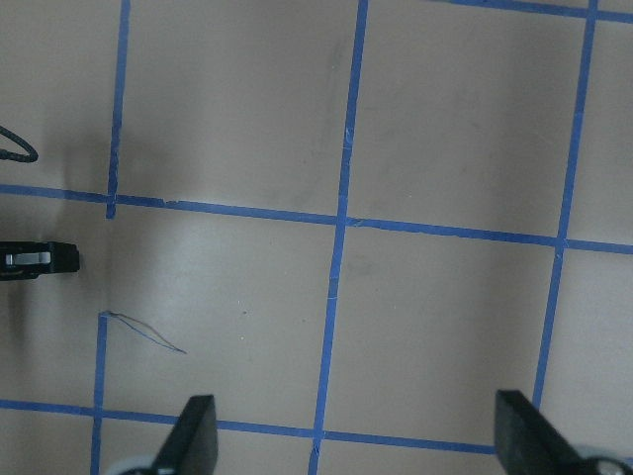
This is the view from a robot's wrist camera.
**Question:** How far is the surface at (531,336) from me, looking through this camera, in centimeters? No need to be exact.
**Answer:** 50 cm

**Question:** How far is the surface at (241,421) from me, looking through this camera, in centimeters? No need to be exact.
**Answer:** 51 cm

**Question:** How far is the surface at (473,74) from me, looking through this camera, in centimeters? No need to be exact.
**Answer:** 48 cm

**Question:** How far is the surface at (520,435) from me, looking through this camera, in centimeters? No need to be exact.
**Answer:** 13 cm

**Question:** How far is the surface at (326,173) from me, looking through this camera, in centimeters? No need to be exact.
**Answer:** 49 cm

